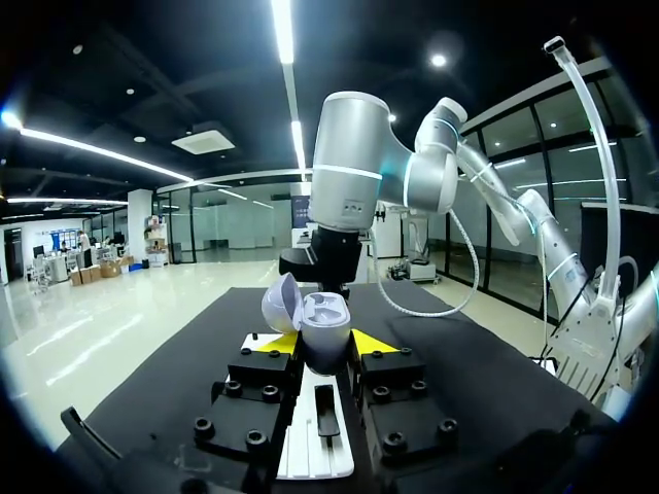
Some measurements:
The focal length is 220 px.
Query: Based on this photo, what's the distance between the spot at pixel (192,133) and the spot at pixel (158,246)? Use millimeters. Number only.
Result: 3361
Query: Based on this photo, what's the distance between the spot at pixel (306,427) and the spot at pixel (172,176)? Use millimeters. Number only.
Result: 5948
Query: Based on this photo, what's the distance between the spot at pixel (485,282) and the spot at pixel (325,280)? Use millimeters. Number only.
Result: 3125
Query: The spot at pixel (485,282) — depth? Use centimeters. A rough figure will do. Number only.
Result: 250
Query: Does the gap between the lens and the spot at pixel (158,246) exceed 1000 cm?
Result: no
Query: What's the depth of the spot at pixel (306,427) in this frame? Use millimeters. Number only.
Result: 180
